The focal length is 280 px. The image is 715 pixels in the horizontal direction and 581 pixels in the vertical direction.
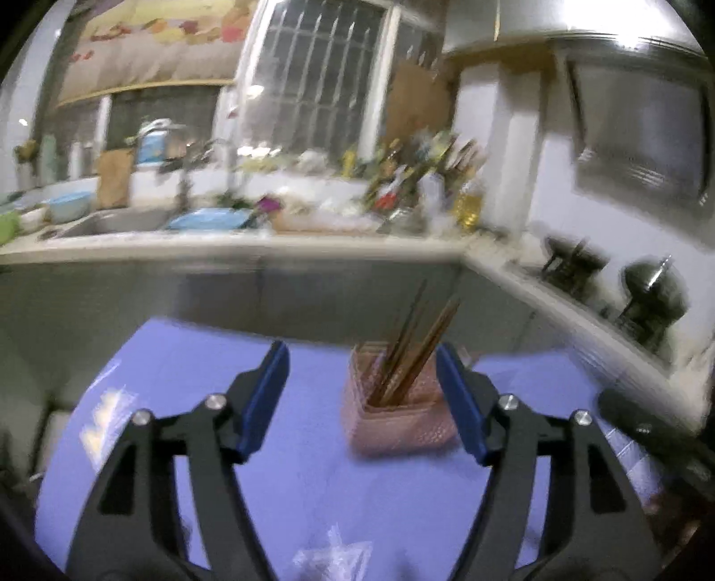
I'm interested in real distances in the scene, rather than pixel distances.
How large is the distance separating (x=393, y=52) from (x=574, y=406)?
1682 millimetres

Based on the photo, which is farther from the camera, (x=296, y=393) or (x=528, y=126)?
(x=528, y=126)

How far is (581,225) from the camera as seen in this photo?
3.155 ft

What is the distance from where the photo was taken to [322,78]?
1.18 metres

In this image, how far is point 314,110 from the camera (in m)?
1.25

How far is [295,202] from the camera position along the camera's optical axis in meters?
1.07

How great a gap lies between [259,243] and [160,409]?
1.646 ft

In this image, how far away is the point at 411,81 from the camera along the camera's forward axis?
1.21 meters

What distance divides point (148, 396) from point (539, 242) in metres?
1.56

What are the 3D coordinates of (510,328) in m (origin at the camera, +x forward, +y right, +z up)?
(0.829, 0.501, -0.152)

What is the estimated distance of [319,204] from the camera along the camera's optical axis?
103.2 cm

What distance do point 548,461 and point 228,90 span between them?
159.0 centimetres

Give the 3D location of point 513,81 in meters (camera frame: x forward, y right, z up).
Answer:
(1.033, 0.828, 1.103)

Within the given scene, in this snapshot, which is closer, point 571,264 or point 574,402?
point 574,402

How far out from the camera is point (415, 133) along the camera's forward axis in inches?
46.81

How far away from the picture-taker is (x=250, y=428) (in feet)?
0.23

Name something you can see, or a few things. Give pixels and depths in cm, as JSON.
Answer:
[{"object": "blue cloth", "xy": [313, 492], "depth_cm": 25.4}, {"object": "kitchen counter", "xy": [268, 243], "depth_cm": 70.8}, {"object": "pink perforated utensil basket", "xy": [396, 425], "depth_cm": 28.4}]

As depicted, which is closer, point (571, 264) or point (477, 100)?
point (571, 264)
